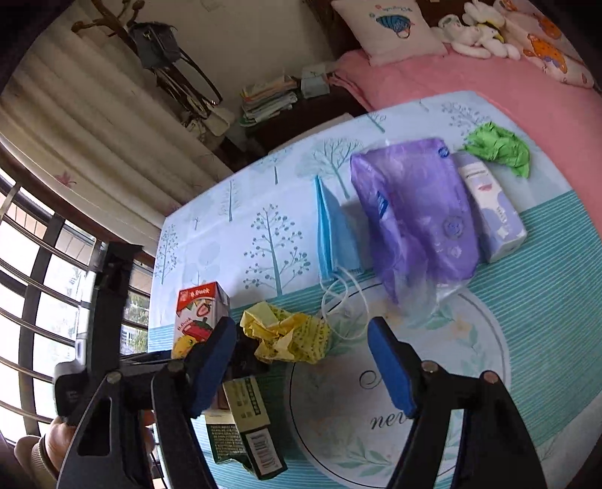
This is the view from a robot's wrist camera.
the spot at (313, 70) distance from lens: 745 mm
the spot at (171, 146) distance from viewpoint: 567 mm
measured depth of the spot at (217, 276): 285 mm
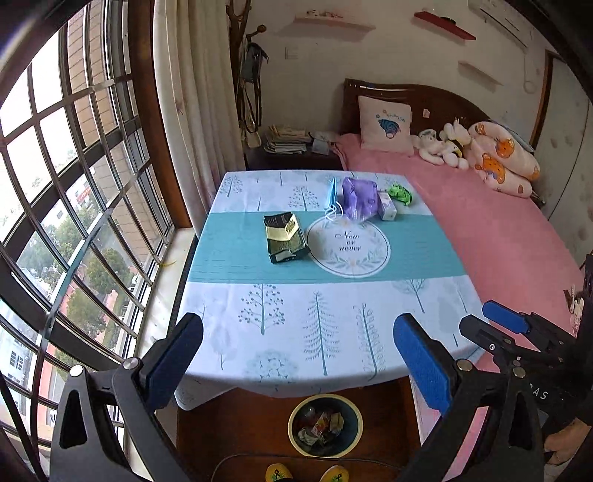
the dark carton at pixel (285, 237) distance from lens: 499 mm
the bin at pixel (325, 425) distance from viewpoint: 687 mm
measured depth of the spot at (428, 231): 559 mm
